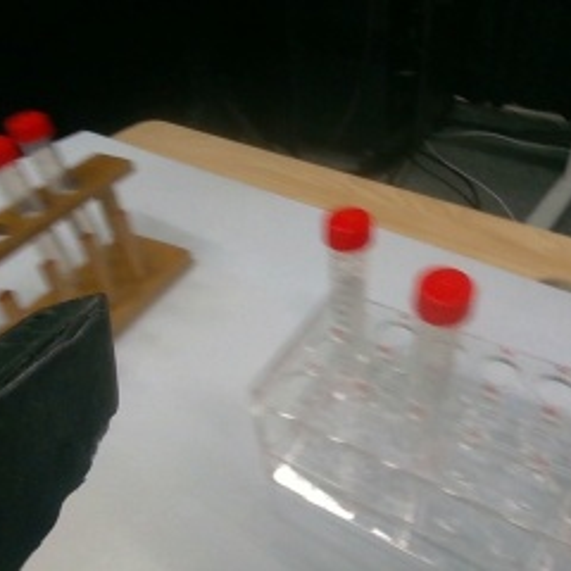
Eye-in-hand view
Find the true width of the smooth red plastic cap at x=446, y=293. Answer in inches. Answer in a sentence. For the smooth red plastic cap at x=446, y=293, the width is 0.7 inches.
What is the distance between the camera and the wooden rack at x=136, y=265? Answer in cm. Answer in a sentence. Along the camera's viewing axis, the wooden rack at x=136, y=265 is 35.9 centimetres out.
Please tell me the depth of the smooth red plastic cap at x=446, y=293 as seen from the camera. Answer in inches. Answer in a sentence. From the lens, the smooth red plastic cap at x=446, y=293 is about 7.0 inches away.
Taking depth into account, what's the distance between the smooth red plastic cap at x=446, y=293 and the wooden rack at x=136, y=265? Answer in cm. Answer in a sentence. The distance separating the smooth red plastic cap at x=446, y=293 and the wooden rack at x=136, y=265 is roughly 24.8 centimetres.
